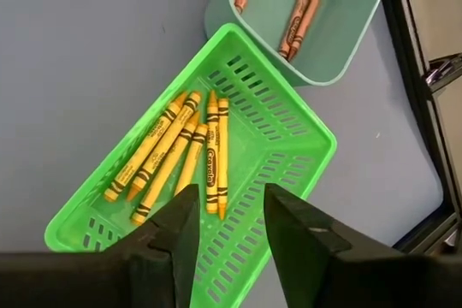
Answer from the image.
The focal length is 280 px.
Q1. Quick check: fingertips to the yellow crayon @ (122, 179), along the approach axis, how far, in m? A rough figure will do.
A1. 0.07 meters along the approach axis.

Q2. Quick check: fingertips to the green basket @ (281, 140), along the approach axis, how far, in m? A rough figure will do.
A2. 0.11 meters along the approach axis.

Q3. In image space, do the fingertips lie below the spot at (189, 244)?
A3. No.

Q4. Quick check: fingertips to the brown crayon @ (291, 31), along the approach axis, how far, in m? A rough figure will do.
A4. 0.16 meters along the approach axis.

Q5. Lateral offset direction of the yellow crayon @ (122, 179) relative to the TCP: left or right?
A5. The yellow crayon @ (122, 179)? left.

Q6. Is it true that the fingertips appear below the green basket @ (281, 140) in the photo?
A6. Yes.

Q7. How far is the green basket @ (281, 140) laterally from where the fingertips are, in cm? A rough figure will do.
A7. Close to 5 centimeters to the right.

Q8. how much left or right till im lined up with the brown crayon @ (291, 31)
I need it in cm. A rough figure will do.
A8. 6 centimeters to the right.

